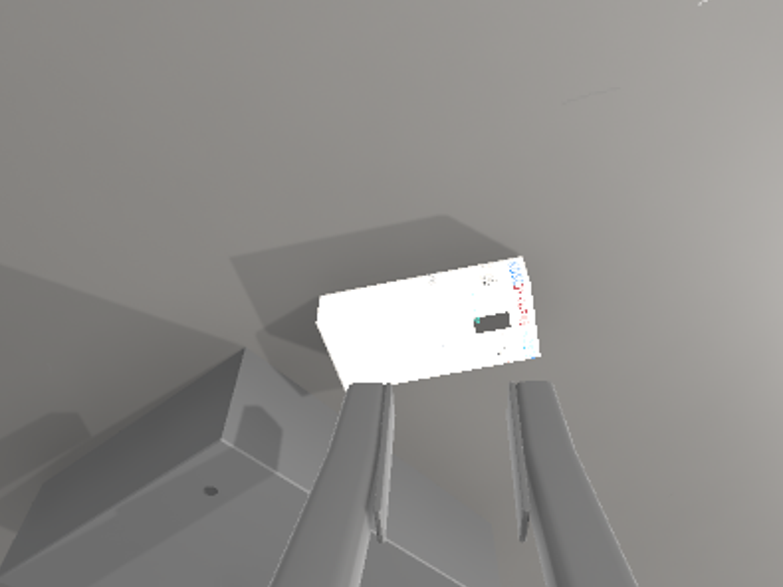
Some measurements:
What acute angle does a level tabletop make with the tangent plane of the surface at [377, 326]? 1°
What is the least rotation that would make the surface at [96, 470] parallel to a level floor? 90°
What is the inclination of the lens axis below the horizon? 51°
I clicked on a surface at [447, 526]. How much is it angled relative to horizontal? 90°
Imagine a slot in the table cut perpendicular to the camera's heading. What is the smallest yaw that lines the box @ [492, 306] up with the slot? 14°
